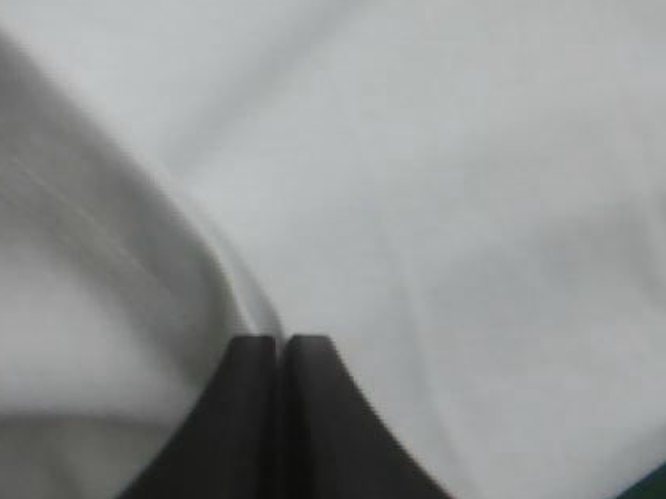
### what depth is the T-shirt @ (445, 80) at
I need it in mm. No need to be exact.
218

### From the camera's point of view, is the spot at (472, 161) more than 100 millimeters away? Answer yes or no.
yes

### Depth to the spot at (407, 437), please. I need it in mm. No need to be exact.
213

### Compute the depth of the spot at (574, 222) in camera coordinates. I need it in mm. No need to be exact.
241

